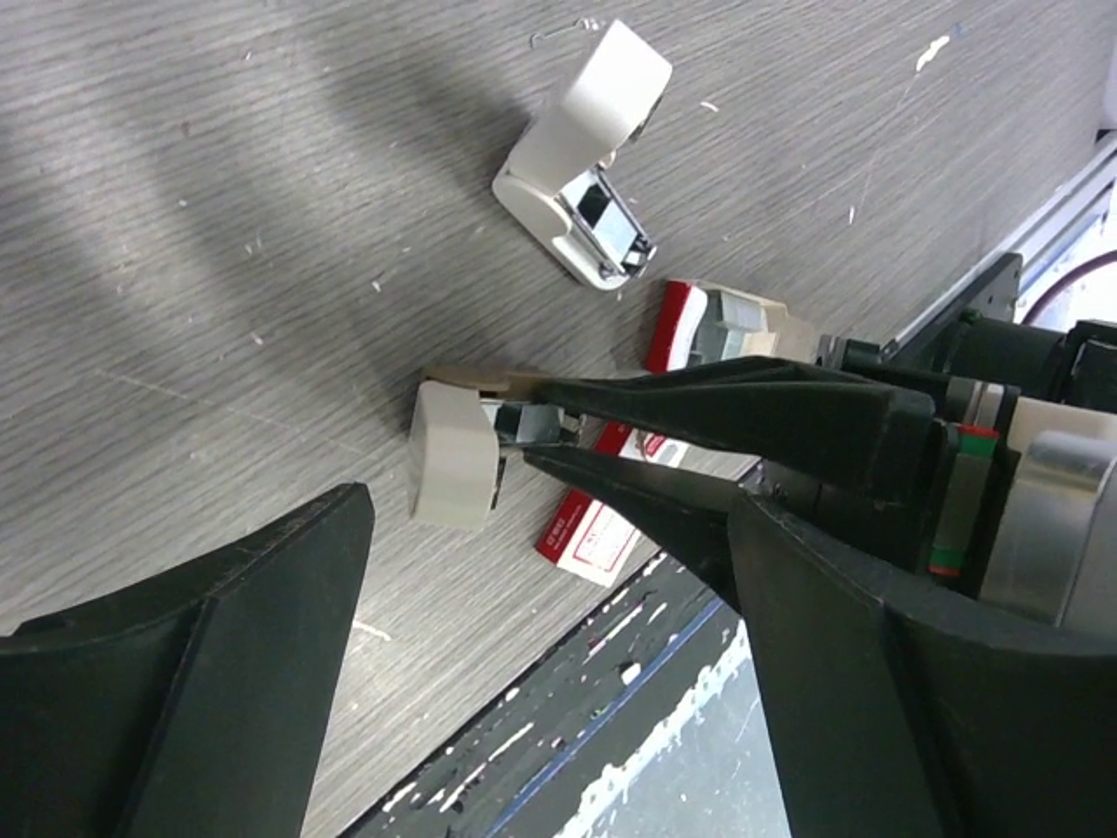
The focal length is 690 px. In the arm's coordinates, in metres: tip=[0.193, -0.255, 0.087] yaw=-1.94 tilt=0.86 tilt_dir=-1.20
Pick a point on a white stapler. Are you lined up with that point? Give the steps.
White stapler: at (552, 184)
Where the gripper would land if lowered vertically: (460, 450)
Gap right in the image ≈ 0.033 m
Gap up in the image ≈ 0.064 m
Image right, in the arm's axes = (cos(yaw), sin(yaw)) = (cos(-1.94), sin(-1.94)) = (-0.361, -0.933)
Image up, in the arm's axes = (-sin(yaw), cos(yaw)) = (0.933, -0.361)
Move = gap right × image right + gap up × image up = 0.033 × (-0.361, -0.933) + 0.064 × (0.933, -0.361) = (0.048, -0.054) m
Goal = tip + move = (0.193, -0.255) + (0.048, -0.054) = (0.241, -0.309) m
Distance to move = √(0.048² + (-0.054)²) = 0.072 m
Lined up (within 0.02 m)? 0.072 ≥ 0.02, so no
